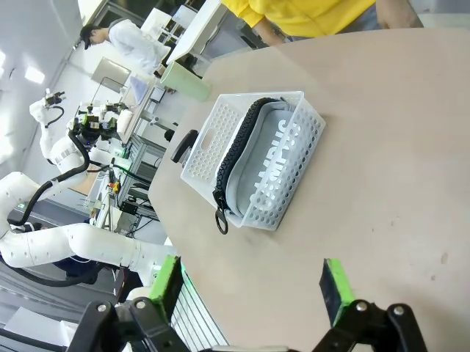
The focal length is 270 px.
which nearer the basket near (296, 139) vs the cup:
basket
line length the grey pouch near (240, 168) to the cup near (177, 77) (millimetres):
548
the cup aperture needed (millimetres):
74
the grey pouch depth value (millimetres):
391
